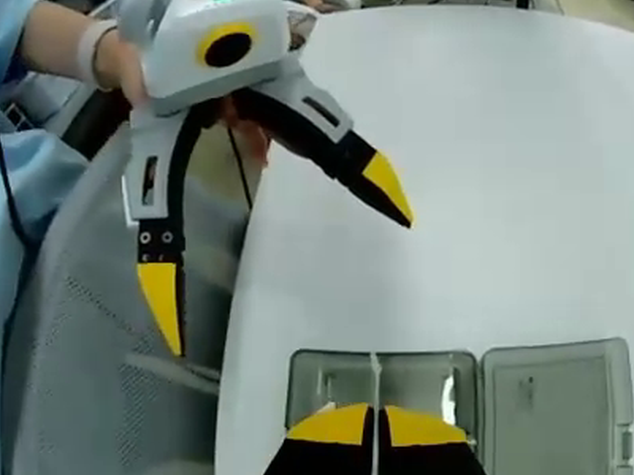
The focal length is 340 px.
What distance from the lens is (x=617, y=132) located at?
263 millimetres

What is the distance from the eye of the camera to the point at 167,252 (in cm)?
15.5

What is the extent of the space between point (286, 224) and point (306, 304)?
0.08 meters

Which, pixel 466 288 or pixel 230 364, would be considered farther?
pixel 230 364

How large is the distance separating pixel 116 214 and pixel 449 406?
29.0cm

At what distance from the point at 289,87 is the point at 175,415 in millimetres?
274

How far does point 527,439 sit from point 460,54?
18.20 inches

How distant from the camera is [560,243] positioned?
0.748ft

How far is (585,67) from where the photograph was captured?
329mm

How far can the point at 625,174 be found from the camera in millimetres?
236

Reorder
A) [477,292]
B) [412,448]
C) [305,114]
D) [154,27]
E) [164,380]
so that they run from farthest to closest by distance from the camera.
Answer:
[164,380] → [477,292] → [305,114] → [154,27] → [412,448]

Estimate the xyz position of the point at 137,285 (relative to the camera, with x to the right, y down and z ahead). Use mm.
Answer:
(-156, 38, 256)

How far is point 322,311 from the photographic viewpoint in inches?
10.24

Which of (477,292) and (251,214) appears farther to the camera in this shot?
(251,214)

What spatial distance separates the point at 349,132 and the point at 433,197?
0.416ft

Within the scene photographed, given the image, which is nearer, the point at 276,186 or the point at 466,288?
the point at 466,288

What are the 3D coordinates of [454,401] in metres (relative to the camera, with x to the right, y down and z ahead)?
(0.089, 0.111, 0.192)

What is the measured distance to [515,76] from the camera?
344 millimetres

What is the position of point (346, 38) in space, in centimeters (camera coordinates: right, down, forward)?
(3.4, -32.4, 47.7)

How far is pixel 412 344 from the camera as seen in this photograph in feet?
0.74

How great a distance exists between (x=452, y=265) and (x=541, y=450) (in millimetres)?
157

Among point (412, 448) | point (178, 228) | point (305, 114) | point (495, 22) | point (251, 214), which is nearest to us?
point (412, 448)

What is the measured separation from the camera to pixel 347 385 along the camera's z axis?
219 mm
